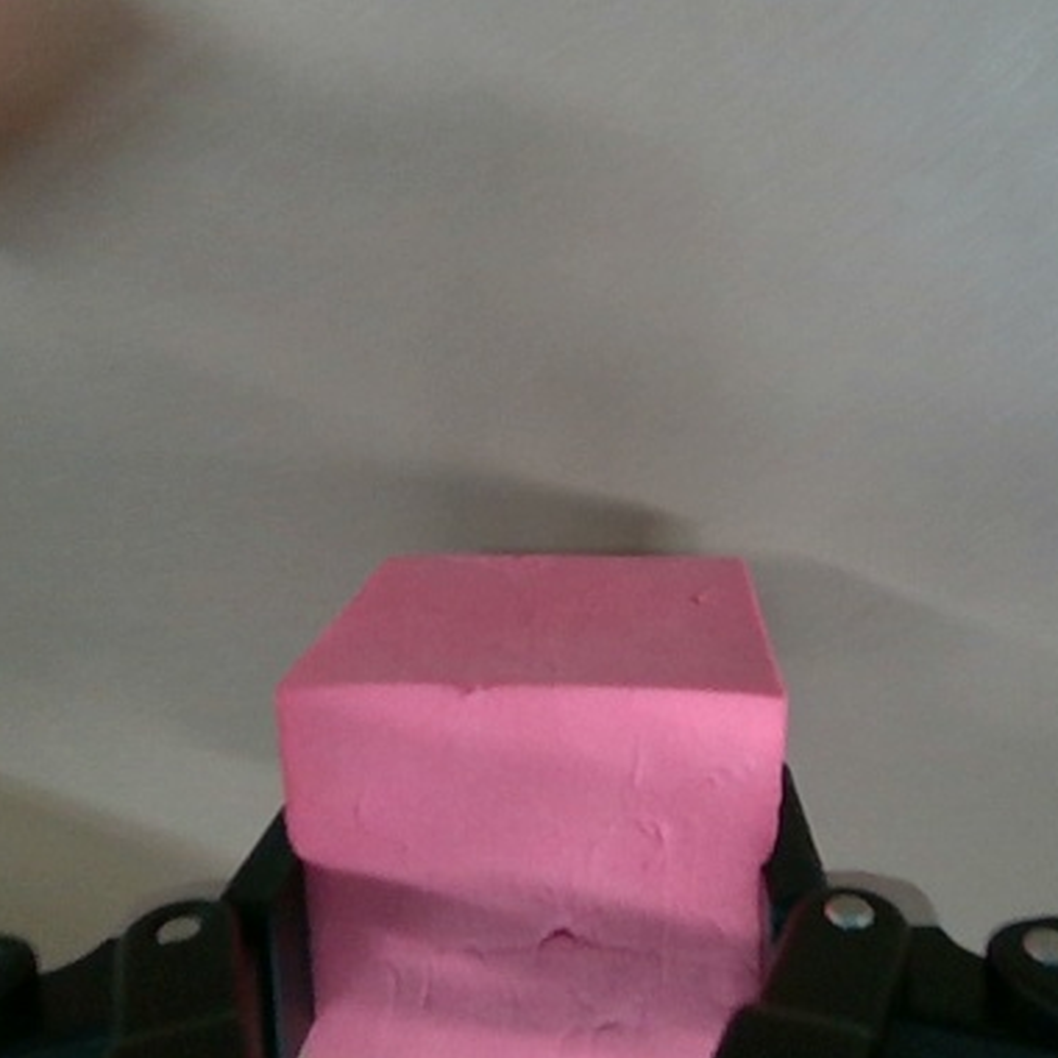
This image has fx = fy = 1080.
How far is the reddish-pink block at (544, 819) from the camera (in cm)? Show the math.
Real size ≈ 5.7 cm
Edge pixels: (288, 819), (775, 819)
Apparent size = 775 - 288 = 487 px
Depth = focal length · real size / apparent size = 1080 · 5.7 / 487 = 12.6 cm
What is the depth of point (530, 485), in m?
0.20
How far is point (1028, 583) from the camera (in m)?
0.20
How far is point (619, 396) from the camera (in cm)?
19.5
